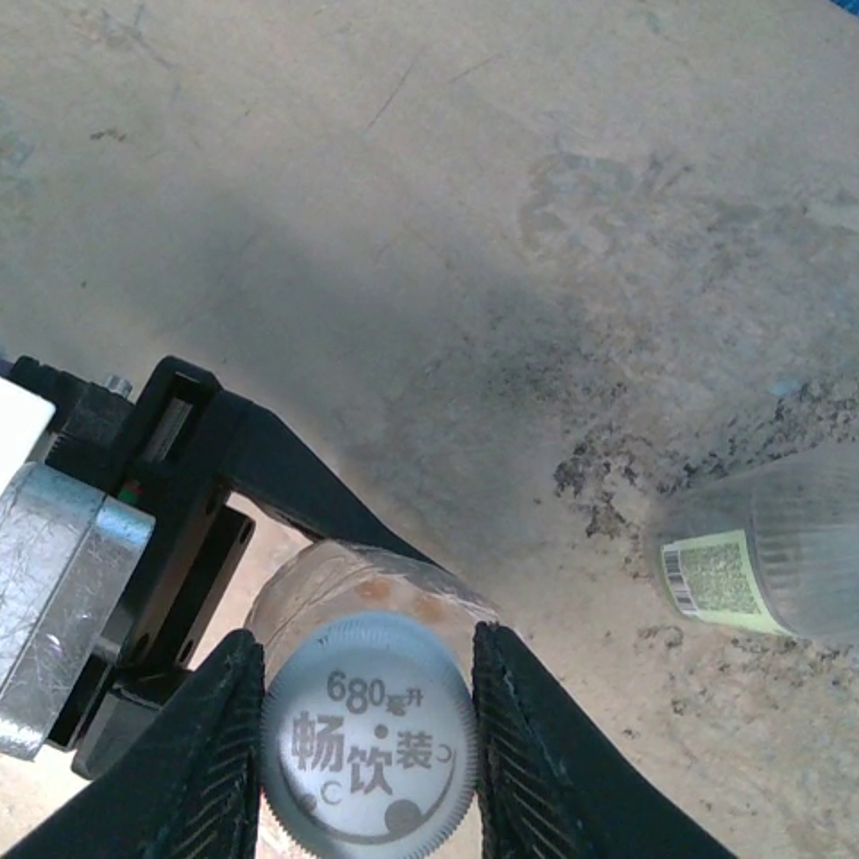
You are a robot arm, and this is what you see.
Report the depth value at the white cap at [369, 752]. Give it in centimeters.
Answer: 8.9
In the tool frame, what's the up-or-down component of the offset to the white cap at [369, 752] from the tool axis? Give it in centimeters. Positive means down.
Answer: 0.5
